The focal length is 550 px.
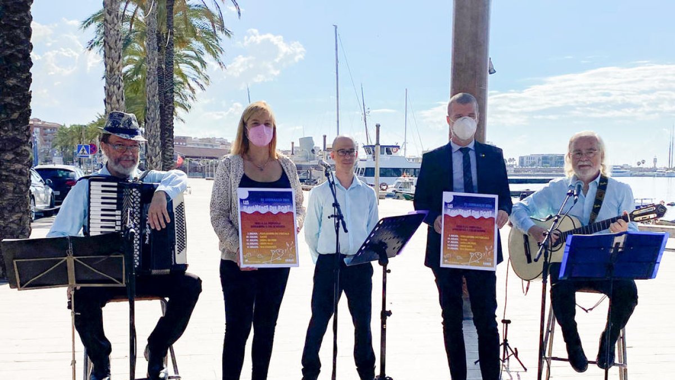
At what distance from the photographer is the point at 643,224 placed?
1681cm

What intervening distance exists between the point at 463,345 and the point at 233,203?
1956mm

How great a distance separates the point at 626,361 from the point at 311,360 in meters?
2.58

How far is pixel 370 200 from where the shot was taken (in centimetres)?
416

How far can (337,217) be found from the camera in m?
3.74

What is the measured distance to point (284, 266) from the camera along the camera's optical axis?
12.0ft

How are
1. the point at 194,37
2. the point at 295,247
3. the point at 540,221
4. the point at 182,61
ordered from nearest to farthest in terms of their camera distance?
the point at 295,247 < the point at 540,221 < the point at 194,37 < the point at 182,61

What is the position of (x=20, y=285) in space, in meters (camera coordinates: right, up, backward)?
(-1.87, -0.56, -3.27)

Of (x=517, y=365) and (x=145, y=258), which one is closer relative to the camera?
(x=145, y=258)

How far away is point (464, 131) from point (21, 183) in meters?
6.53

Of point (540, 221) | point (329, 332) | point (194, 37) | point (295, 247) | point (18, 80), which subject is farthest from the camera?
point (194, 37)

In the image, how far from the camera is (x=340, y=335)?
5.52 m

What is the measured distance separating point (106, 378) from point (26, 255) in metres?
1.15

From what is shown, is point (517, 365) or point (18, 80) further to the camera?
point (18, 80)

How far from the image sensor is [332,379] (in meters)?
3.79

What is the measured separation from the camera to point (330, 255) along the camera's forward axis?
13.2 feet

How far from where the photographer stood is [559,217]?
4.11 meters

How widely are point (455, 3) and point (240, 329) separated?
14.5 feet

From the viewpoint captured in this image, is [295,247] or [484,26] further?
[484,26]

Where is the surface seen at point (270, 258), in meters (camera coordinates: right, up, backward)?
(-0.44, -0.45, -3.64)

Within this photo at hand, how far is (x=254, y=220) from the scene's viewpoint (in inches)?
143

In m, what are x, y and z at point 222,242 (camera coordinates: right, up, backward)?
(-0.78, -0.35, -3.74)

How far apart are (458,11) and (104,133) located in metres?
4.07
